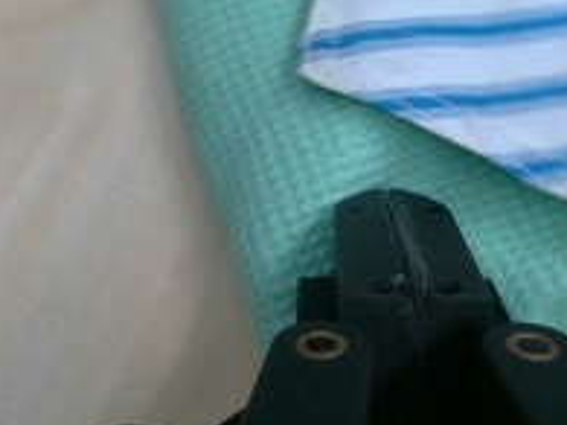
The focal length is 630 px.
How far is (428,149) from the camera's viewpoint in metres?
0.098

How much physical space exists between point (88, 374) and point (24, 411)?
12 millimetres

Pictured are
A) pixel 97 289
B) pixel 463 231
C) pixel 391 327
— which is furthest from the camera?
pixel 97 289

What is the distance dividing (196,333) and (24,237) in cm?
3.7

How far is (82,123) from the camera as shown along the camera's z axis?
12.9cm

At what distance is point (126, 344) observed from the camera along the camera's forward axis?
11.7cm

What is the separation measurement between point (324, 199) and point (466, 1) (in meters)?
0.051

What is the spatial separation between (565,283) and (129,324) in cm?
7.6

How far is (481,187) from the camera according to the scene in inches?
3.82

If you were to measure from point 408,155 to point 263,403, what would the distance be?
0.162 feet

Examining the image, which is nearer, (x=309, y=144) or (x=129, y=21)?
(x=309, y=144)

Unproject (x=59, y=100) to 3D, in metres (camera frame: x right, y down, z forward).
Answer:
(-0.044, -0.022, 0.130)

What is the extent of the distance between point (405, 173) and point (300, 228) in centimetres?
1.9

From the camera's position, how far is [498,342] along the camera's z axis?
7.0cm

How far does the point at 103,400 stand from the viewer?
0.374 ft

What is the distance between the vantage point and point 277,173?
0.095 m

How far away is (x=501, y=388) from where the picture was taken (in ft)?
0.209

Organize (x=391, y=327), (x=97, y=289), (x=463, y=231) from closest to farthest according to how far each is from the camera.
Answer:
(x=391, y=327) < (x=463, y=231) < (x=97, y=289)

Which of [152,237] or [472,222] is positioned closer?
[472,222]

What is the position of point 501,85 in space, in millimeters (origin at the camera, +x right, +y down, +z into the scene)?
(38, -22, 106)

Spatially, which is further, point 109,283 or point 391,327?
point 109,283

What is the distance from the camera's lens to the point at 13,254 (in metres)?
0.120

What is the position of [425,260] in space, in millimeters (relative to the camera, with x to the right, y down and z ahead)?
(18, 6, 80)
